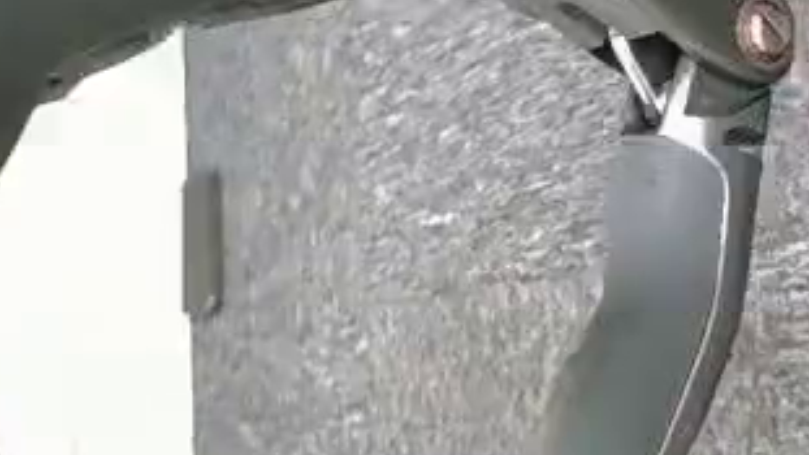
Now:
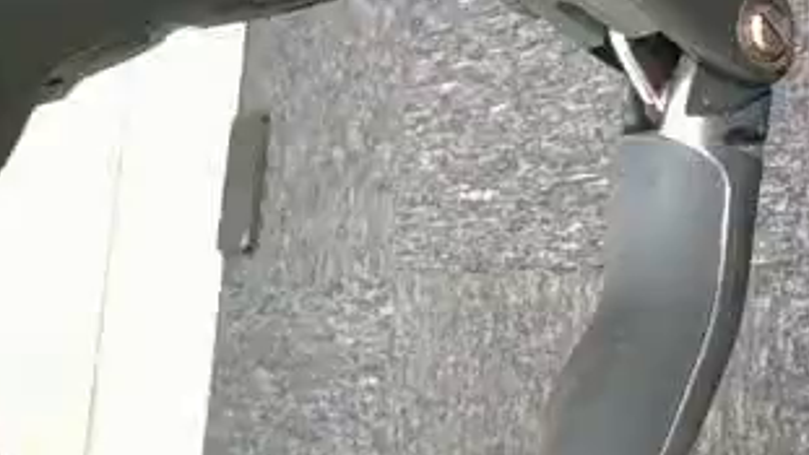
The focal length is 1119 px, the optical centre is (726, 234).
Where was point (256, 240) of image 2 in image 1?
[222, 298]
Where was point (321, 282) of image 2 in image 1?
[292, 328]
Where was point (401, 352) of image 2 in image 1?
[382, 384]
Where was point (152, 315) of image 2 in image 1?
[127, 387]
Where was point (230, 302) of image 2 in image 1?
[203, 364]
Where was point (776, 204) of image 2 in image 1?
hidden
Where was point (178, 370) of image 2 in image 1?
[160, 438]
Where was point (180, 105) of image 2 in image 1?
[129, 175]
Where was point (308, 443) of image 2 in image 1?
out of view
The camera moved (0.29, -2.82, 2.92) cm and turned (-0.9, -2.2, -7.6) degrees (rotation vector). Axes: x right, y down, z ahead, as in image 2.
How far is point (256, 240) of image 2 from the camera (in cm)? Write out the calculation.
Match in image 1: (222, 298)
Lens distortion: small
Without the rotation = (222, 298) rotated by (0.9, 2.2, 7.6) degrees = (270, 216)
Parallax in y = 216 − 240 = -24 px
Pixels from centre = 216 − 234 = -18 px
Depth = (focal length × move down − pixels from centre × move ahead) / parallax = (1119 × (-2.82) − (-18) × 2.92) / (-24) = (-3155.58 − (-52.56)) / (-24) = -3103.02 / (-24) = 129.3 cm
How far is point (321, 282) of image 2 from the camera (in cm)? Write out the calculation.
Match in image 1: (292, 328)
Lens distortion: small
Without the rotation = (292, 328) rotated by (0.9, 2.2, 7.6) degrees = (334, 255)
Parallax in y = 255 − 282 = -27 px
Pixels from centre = 255 − 234 = 21 px
Depth = (focal length × move down − pixels from centre × move ahead) / parallax = (1119 × (-2.82) − 21 × 2.92) / (-27) = (-3155.58 − 61.32) / (-27) = -3216.9 / (-27) = 119.1 cm
